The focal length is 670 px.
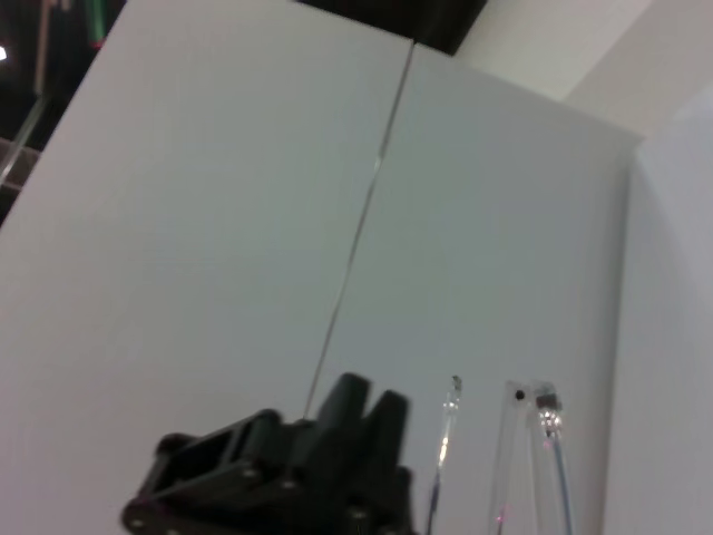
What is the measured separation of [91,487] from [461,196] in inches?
20.36

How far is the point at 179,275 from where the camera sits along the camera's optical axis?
0.728 meters

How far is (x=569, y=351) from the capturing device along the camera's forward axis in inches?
31.11

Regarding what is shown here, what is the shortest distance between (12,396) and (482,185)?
57.2cm

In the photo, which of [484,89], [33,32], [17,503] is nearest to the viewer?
[17,503]

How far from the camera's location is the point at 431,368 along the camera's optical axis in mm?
755

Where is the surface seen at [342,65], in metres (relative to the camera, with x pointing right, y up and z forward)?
(-0.028, 0.264, 0.876)

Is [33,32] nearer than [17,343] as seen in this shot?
No

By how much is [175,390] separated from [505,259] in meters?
0.403

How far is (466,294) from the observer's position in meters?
0.784

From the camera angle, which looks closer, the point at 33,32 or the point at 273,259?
the point at 273,259

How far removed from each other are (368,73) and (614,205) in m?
0.367

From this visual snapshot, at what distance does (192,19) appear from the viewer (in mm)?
847

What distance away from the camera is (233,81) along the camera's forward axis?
824 mm

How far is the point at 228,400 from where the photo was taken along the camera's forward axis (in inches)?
27.64

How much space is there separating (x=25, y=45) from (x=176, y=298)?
13.879 feet

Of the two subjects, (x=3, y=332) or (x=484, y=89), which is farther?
(x=484, y=89)

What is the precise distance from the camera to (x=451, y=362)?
0.760 metres

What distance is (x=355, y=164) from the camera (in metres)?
0.819

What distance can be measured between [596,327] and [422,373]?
0.737ft

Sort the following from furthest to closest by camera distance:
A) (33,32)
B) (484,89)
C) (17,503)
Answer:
(33,32), (484,89), (17,503)

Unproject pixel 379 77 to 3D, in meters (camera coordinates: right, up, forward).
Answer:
(0.020, 0.250, 0.880)

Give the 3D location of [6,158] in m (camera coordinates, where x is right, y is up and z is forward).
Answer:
(-2.326, 0.718, 4.427)
